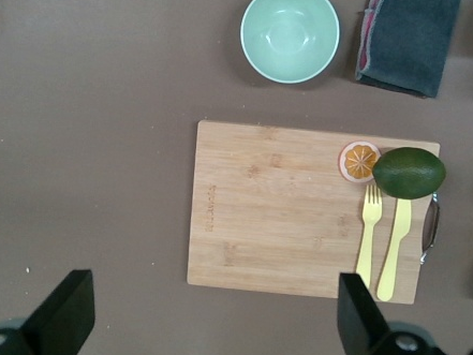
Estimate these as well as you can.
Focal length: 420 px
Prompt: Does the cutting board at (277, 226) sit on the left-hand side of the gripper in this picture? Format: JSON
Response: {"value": false}

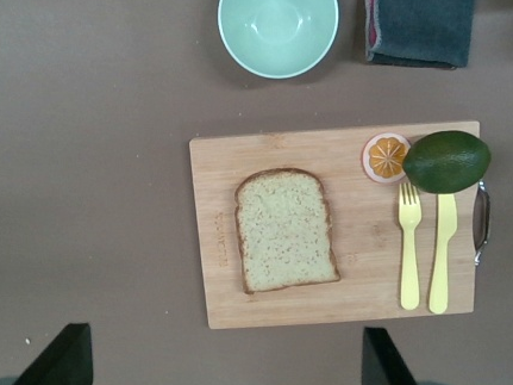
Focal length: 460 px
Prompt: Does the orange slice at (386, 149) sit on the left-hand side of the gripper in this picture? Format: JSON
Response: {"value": false}

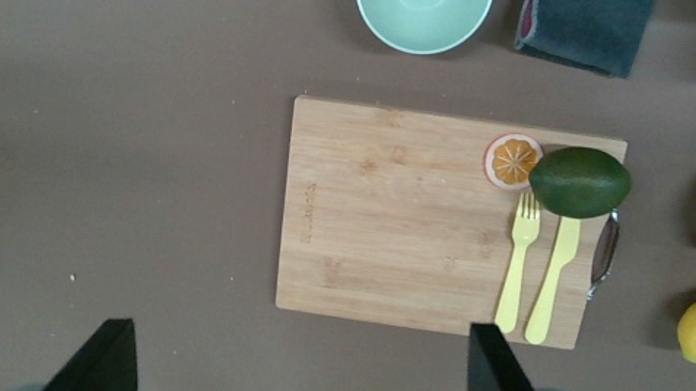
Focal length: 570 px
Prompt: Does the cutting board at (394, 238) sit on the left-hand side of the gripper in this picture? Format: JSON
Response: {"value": false}

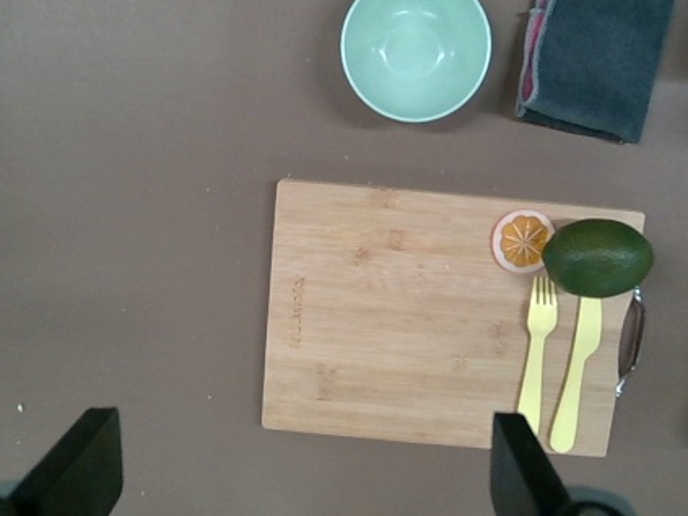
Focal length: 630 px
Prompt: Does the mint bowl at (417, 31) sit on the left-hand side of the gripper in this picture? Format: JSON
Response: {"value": false}

